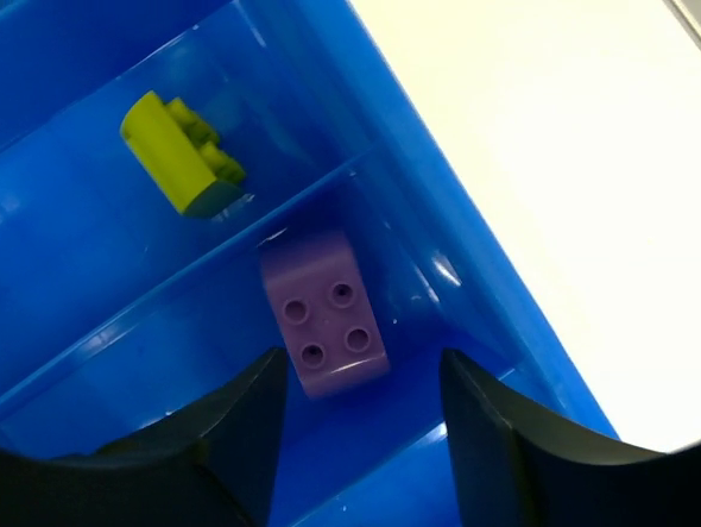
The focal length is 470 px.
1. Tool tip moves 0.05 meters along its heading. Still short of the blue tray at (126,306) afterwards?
No
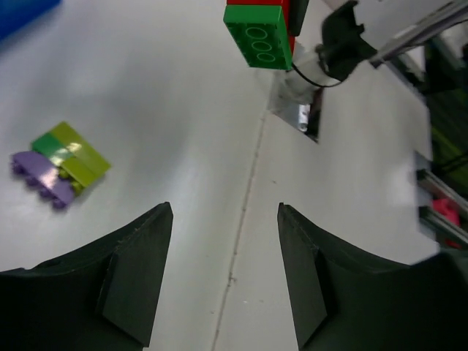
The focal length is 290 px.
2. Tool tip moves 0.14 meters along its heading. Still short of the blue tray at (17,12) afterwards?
Yes
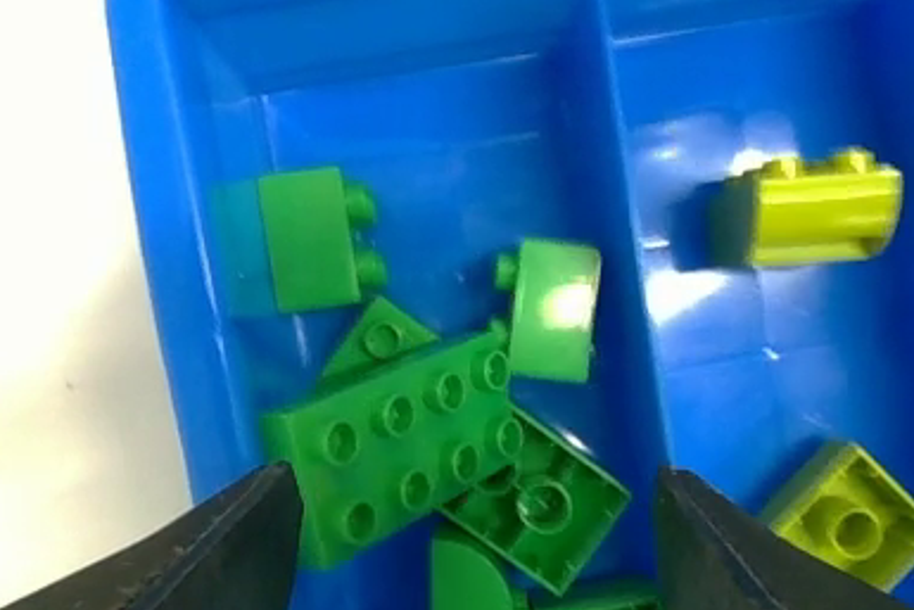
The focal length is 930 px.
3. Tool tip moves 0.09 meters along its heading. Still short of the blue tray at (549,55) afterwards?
Yes
